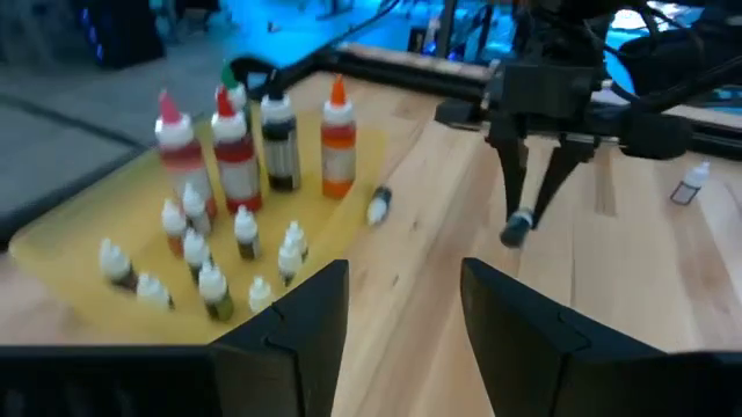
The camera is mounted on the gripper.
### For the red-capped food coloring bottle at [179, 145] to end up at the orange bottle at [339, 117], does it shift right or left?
right

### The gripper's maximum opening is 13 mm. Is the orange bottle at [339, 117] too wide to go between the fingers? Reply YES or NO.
YES.

